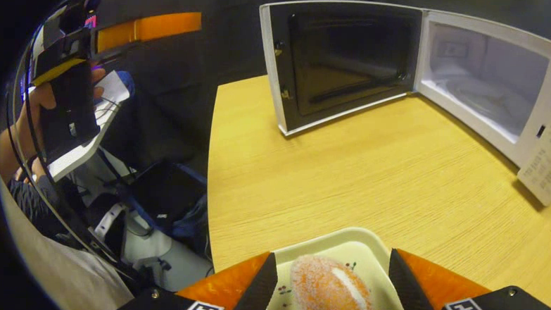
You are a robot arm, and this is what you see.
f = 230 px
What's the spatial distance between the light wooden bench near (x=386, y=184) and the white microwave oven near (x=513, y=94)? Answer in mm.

376 mm

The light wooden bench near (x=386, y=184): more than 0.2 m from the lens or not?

Yes

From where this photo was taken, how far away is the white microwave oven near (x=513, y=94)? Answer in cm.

24.3 cm

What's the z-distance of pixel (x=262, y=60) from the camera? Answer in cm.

121.8 cm

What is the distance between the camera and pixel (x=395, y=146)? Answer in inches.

12.2 in

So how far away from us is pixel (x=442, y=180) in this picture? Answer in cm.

23.8 cm

